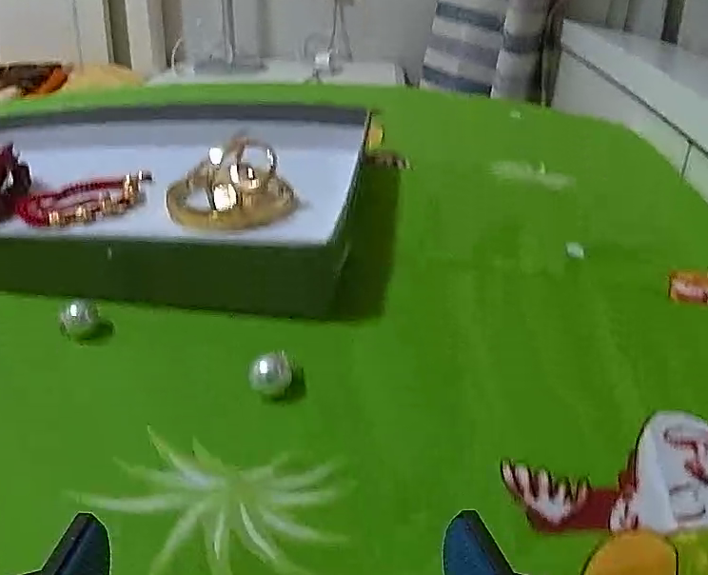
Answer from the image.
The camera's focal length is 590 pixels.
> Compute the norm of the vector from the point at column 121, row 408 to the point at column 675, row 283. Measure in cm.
25.2 centimeters
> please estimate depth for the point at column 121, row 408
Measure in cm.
17.5 centimeters
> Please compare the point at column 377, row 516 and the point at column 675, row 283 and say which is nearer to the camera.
the point at column 377, row 516
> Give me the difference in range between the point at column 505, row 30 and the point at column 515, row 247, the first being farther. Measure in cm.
45.8 centimeters
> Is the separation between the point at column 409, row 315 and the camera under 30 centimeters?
yes
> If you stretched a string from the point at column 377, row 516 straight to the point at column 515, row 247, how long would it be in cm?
16.3 centimeters
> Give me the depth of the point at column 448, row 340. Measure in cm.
21.1 centimeters
